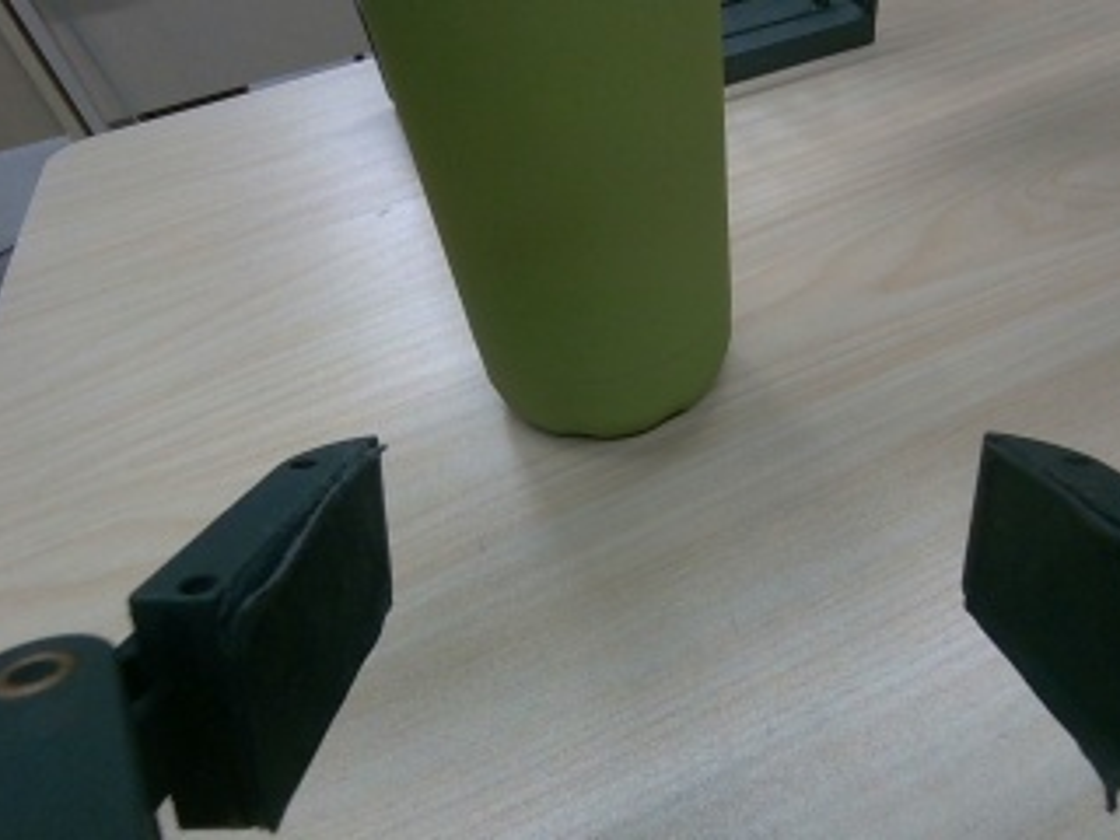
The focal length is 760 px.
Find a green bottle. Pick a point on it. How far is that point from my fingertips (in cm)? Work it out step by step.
Where the fingertips would meet: at (683, 471), depth ≈ 11.4 cm
Green bottle: at (554, 92), depth ≈ 14.1 cm
Ahead = object depth − fingertip depth = 14.1 − 11.4 = 2.7 cm
Right of the fingertips ≈ -2.2 cm
Down from the fingertips ≈ -6.9 cm
Total distance = √(ahead² + right² + down²) = √(2.7² + (-2.2)² + (-6.9)²) = 7.7 cm
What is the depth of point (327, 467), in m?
0.089
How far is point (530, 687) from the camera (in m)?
0.156
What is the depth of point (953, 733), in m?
0.139
